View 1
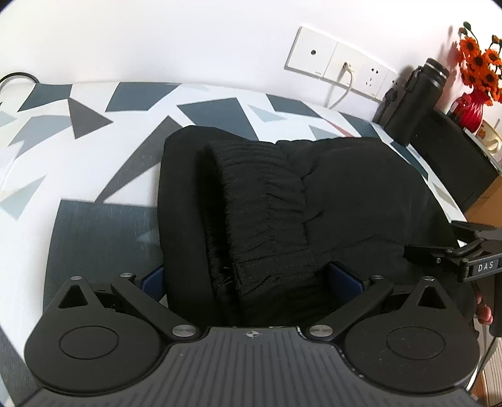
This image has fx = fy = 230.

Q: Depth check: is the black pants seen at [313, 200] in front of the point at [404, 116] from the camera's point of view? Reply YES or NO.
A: YES
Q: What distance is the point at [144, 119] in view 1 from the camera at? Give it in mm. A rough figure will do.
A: Around 258 millimetres
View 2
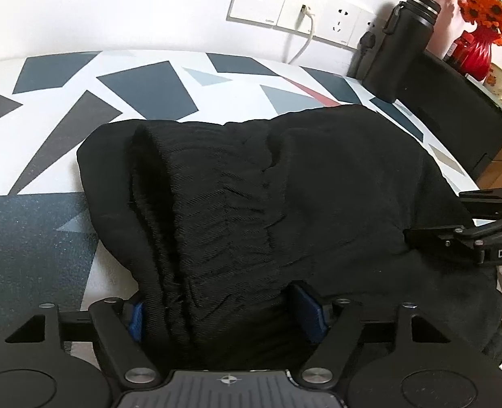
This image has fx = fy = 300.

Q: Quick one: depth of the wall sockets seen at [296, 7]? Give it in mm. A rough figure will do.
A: Around 431 millimetres
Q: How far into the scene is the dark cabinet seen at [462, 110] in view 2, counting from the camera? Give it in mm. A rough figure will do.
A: Around 494 millimetres
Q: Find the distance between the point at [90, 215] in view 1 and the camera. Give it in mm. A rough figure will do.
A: Around 158 millimetres
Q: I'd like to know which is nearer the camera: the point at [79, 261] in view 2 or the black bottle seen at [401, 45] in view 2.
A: The point at [79, 261] in view 2
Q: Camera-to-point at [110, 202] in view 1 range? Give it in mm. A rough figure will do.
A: Around 172 millimetres
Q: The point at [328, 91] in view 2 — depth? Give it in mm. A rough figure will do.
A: Around 468 millimetres
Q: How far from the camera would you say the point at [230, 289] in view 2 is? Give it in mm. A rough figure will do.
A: Around 116 millimetres
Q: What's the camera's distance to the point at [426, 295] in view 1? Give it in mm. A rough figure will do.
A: Around 73 millimetres
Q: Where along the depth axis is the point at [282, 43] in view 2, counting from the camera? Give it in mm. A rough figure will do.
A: Around 481 millimetres
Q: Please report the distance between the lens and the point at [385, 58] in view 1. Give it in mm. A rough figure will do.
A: Around 400 millimetres
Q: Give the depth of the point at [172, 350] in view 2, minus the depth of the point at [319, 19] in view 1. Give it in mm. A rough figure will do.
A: -211 millimetres
